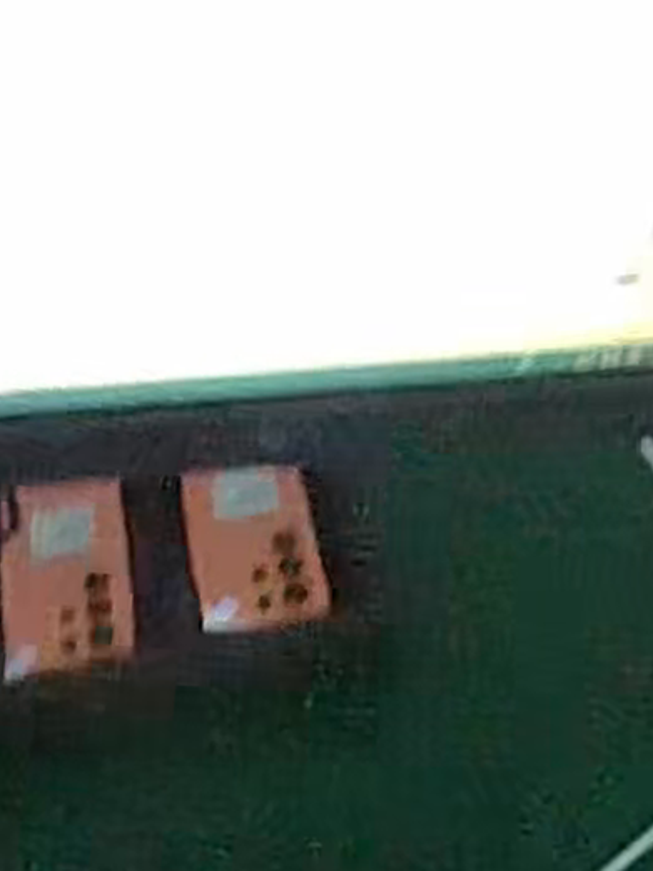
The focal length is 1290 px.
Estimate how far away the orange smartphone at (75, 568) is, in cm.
78.9
